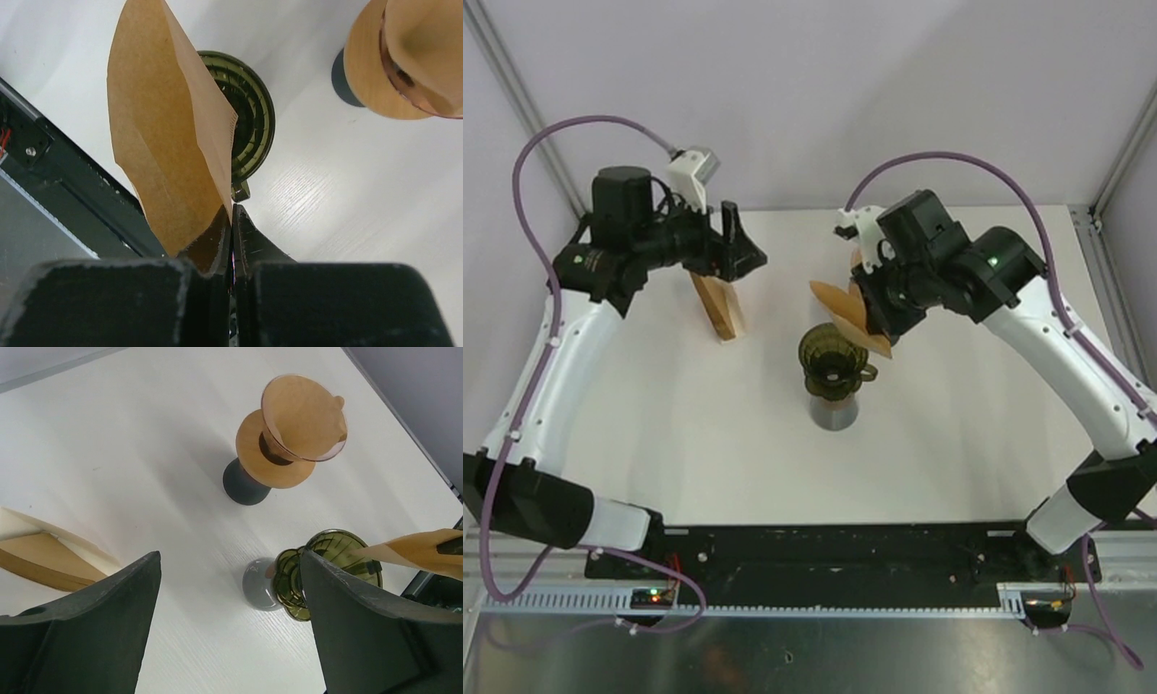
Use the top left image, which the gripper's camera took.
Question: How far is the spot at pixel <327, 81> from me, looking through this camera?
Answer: The distance between the lens and the spot at pixel <327, 81> is 38.8cm.

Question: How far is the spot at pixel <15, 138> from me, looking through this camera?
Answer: From the viewpoint of this photo, the spot at pixel <15, 138> is 45.8cm away.

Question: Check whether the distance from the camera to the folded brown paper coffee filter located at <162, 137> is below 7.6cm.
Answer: no

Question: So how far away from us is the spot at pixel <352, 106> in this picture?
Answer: The camera sees the spot at pixel <352, 106> at a depth of 39.1cm.

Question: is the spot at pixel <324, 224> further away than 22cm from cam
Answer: yes

